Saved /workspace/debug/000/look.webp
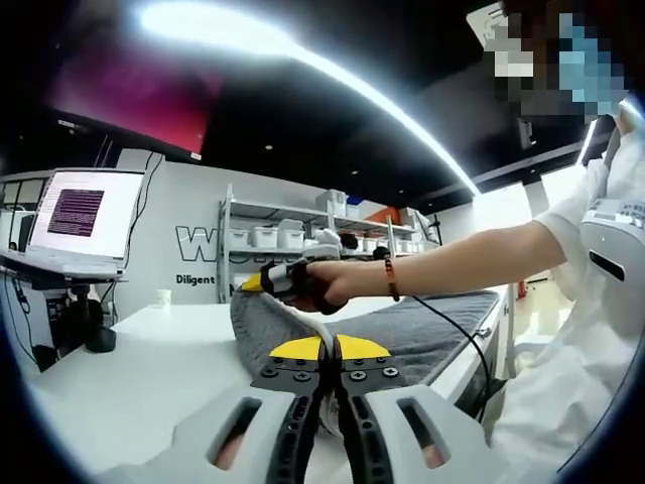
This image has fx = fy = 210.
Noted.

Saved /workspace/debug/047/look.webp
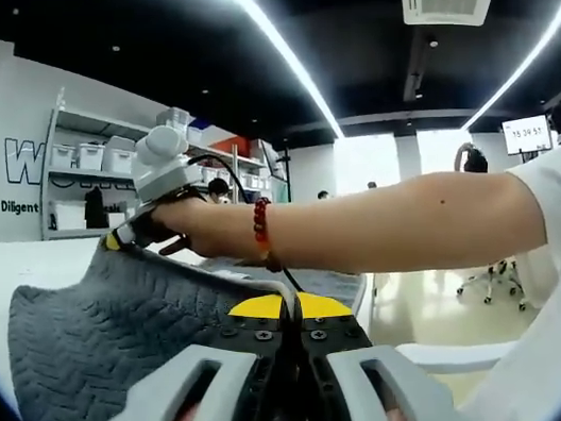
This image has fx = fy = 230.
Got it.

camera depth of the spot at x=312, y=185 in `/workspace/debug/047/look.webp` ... 5703 millimetres
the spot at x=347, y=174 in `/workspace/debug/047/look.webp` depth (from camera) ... 5369 millimetres
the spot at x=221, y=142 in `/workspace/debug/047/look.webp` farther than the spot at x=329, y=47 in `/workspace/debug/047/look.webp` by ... 1914 millimetres
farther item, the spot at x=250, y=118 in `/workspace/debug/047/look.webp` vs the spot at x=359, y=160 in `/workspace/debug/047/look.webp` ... the spot at x=359, y=160 in `/workspace/debug/047/look.webp`
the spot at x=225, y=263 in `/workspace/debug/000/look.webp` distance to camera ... 2088 millimetres
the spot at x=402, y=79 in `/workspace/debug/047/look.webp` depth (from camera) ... 2847 millimetres
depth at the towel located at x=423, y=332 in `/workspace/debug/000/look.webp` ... 294 millimetres
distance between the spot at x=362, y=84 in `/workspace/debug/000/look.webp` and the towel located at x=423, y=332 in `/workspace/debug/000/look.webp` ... 2053 millimetres
